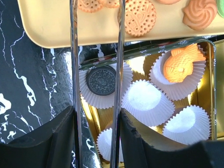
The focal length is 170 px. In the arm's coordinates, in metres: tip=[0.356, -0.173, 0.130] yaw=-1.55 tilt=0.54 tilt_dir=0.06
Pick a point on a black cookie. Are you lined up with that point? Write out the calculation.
Black cookie: pixel (101, 80)
Going straight down, the gripper lands at: (100, 80)
Error right in the picture: about 0.002 m
Error up in the picture: about 0.000 m
Picture right, in the arm's axes = (cos(yaw), sin(yaw)) = (cos(-1.55), sin(-1.55)) = (0.021, -1.000)
Picture up, in the arm's axes = (-sin(yaw), cos(yaw)) = (1.000, 0.021)
Move = error right * picture right + error up * picture up = 0.002 * (0.021, -1.000) + 0.000 * (1.000, 0.021) = (0.000, -0.002) m
Goal = tip + move = (0.356, -0.173) + (0.000, -0.002) = (0.356, -0.175) m
Length of the move = sqrt(0.000^2 + (-0.002)^2) = 0.002 m
Lined up (within 0.02 m)? 0.002 < 0.02, so yes
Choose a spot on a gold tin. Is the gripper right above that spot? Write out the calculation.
Gold tin: pixel (212, 70)
Going straight down, the gripper lands at: (100, 80)
Error right in the picture: about 0.137 m
Error up in the picture: about 0.024 m
Picture right, in the arm's axes = (cos(yaw), sin(yaw)) = (cos(-1.55), sin(-1.55)) = (0.021, -1.000)
Picture up, in the arm's axes = (-sin(yaw), cos(yaw)) = (1.000, 0.021)
Move = error right * picture right + error up * picture up = 0.137 * (0.021, -1.000) + 0.024 * (1.000, 0.021) = (0.027, -0.136) m
Goal = tip + move = (0.356, -0.173) + (0.027, -0.136) = (0.383, -0.309) m
Length of the move = sqrt(0.027^2 + (-0.136)^2) = 0.139 m
Lined up (within 0.02 m)? 0.139 >= 0.02, so no
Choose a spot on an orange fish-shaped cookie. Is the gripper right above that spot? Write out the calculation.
Orange fish-shaped cookie: pixel (181, 63)
Going straight down, the gripper lands at: (100, 80)
Error right in the picture: about 0.105 m
Error up in the picture: about 0.030 m
Picture right, in the arm's axes = (cos(yaw), sin(yaw)) = (cos(-1.55), sin(-1.55)) = (0.021, -1.000)
Picture up, in the arm's axes = (-sin(yaw), cos(yaw)) = (1.000, 0.021)
Move = error right * picture right + error up * picture up = 0.105 * (0.021, -1.000) + 0.030 * (1.000, 0.021) = (0.032, -0.104) m
Goal = tip + move = (0.356, -0.173) + (0.032, -0.104) = (0.388, -0.277) m
Length of the move = sqrt(0.032^2 + (-0.104)^2) = 0.109 m
Lined up (within 0.02 m)? 0.109 >= 0.02, so no
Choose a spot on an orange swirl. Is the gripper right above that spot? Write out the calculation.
Orange swirl: pixel (199, 12)
Going straight down, the gripper lands at: (100, 80)
Error right in the picture: about 0.124 m
Error up in the picture: about 0.092 m
Picture right, in the arm's axes = (cos(yaw), sin(yaw)) = (cos(-1.55), sin(-1.55)) = (0.021, -1.000)
Picture up, in the arm's axes = (-sin(yaw), cos(yaw)) = (1.000, 0.021)
Move = error right * picture right + error up * picture up = 0.124 * (0.021, -1.000) + 0.092 * (1.000, 0.021) = (0.095, -0.122) m
Goal = tip + move = (0.356, -0.173) + (0.095, -0.122) = (0.451, -0.295) m
Length of the move = sqrt(0.095^2 + (-0.122)^2) = 0.155 m
Lined up (within 0.02 m)? 0.155 >= 0.02, so no
